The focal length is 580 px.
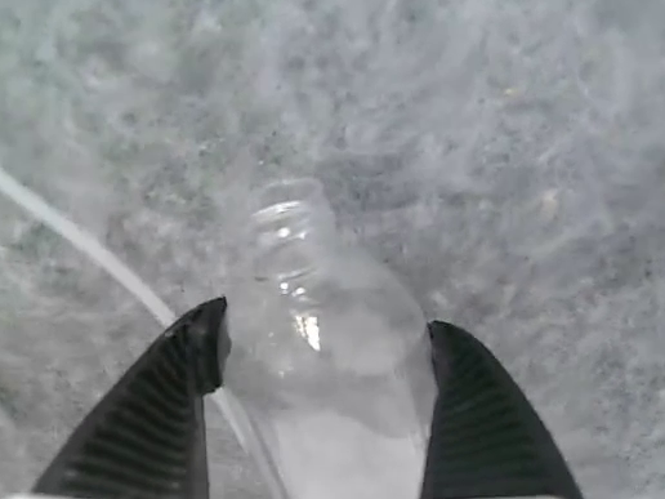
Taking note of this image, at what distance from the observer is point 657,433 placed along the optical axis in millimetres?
159

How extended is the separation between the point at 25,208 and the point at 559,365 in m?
0.136

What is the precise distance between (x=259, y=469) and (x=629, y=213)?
0.114 meters

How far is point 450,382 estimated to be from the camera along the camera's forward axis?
10.9 centimetres

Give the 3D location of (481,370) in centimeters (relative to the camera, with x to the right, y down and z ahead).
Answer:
(2.9, 2.3, 11.1)

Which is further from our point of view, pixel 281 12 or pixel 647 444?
pixel 647 444

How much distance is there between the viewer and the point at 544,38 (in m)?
0.119

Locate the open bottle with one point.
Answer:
[330,430]

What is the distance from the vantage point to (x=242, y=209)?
0.441 ft

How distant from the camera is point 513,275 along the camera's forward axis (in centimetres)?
14.0

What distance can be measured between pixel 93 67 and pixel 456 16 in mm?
76

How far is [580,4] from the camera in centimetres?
11.6

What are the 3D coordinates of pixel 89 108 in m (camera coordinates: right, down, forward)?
(-0.052, -0.030, 0.125)

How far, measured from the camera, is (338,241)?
0.442 feet

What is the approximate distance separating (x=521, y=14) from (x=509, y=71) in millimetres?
11

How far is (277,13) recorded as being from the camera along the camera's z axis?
0.117 meters
